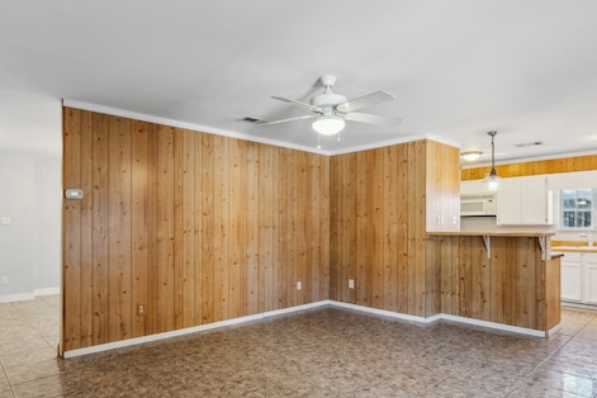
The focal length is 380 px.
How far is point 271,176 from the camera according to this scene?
577cm

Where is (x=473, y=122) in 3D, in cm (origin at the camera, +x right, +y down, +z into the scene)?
(215, -94, 487)

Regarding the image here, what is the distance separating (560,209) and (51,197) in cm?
925

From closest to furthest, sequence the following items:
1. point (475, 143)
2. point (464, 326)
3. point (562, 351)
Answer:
point (562, 351) → point (464, 326) → point (475, 143)

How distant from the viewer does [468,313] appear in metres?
5.26

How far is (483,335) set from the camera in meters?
4.67

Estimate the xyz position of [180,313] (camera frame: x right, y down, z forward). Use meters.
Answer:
(-1.47, 1.43, 4.58)

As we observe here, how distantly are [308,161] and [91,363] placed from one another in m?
4.16

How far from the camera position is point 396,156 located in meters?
5.69

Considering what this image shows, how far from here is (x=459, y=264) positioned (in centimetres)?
540

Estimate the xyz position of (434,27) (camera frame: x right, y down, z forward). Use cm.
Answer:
(87, -111, 258)

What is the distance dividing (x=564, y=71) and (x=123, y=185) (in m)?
4.37

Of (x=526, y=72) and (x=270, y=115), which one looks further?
(x=270, y=115)

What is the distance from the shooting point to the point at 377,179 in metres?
5.90

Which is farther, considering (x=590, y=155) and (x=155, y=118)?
(x=590, y=155)

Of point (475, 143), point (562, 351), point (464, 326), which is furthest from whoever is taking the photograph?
point (475, 143)

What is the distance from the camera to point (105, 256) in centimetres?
404

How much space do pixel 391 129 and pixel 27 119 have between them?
15.0 ft

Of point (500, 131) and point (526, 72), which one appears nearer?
point (526, 72)

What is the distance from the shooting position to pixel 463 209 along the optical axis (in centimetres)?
773

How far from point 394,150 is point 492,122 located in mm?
1313

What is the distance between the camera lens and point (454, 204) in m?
5.99

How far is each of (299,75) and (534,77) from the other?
2.04 meters
